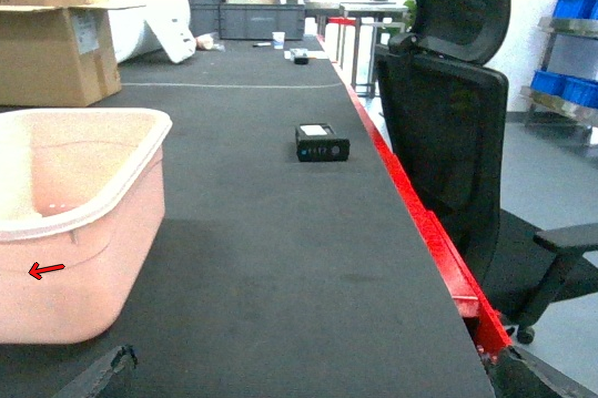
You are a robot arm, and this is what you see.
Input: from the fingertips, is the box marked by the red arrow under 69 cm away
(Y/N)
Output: Y
